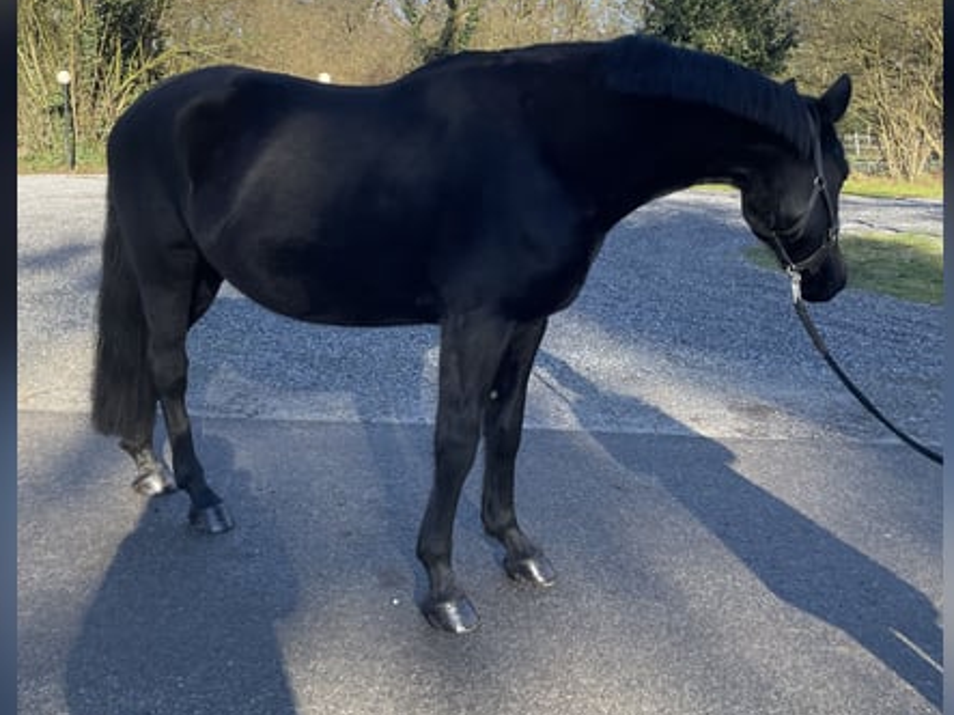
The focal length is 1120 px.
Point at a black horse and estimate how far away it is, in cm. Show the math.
Pixel: (429, 231)
Opposite edges: (100, 309), (830, 134)
Span in pixels = √((830 - 100)² + (309 - 134)²) = 751 px
True span ≈ 225.3 cm
Distance from the camera = focal length × true span / span in pixels = 1120 × 225.3 / 751 = 336.0 cm
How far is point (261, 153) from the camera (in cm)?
352.6
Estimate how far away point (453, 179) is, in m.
3.30
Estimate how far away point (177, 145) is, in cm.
370.5
